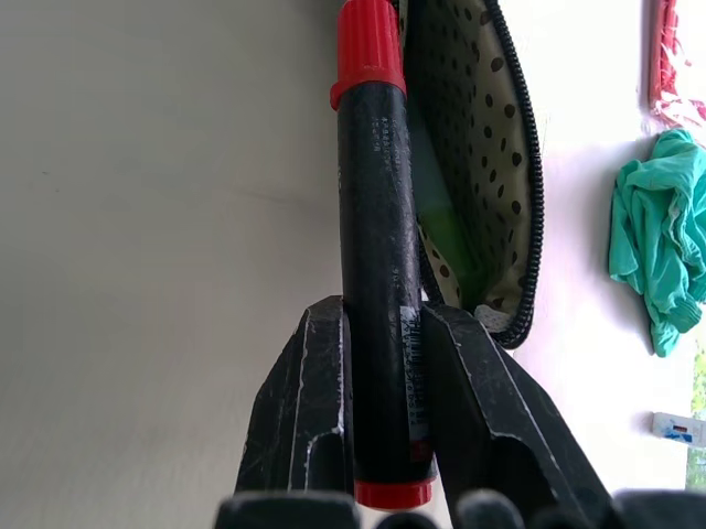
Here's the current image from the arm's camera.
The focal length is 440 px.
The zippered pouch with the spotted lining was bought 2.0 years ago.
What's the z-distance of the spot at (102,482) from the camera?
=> I'd estimate 12.3 cm.
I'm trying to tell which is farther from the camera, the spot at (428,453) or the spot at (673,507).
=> It would be the spot at (428,453).
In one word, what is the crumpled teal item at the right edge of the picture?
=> Cloth
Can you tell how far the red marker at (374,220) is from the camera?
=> Its depth is about 9.6 cm.
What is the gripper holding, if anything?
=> The gripper is holding a black marker with a red cap and a red end.
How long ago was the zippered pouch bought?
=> 2.0 years ago
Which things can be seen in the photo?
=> There is a marker in a gripper, an open zippered pouch with a polka-dot lining, a crumpled teal cloth, a small white object with blue markings, and something red and white in the top right corner.
